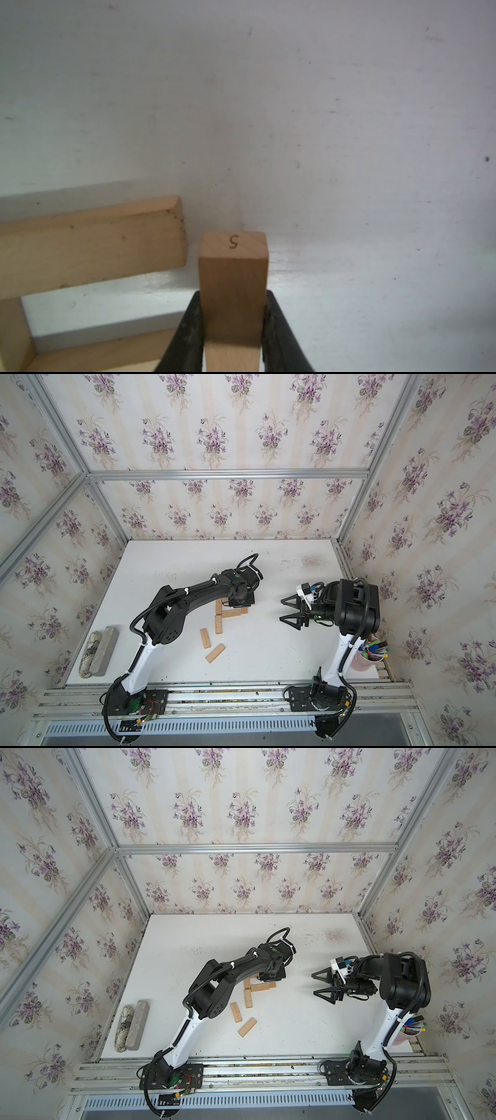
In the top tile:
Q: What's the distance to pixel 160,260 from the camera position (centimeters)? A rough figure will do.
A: 8 centimeters
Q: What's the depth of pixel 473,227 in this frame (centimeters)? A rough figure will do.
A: 12 centimeters
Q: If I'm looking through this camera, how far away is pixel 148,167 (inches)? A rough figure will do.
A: 3 inches
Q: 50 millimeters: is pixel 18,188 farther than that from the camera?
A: yes
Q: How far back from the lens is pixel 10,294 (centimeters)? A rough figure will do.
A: 7 centimeters
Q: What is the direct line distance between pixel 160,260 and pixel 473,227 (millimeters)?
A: 162 millimeters
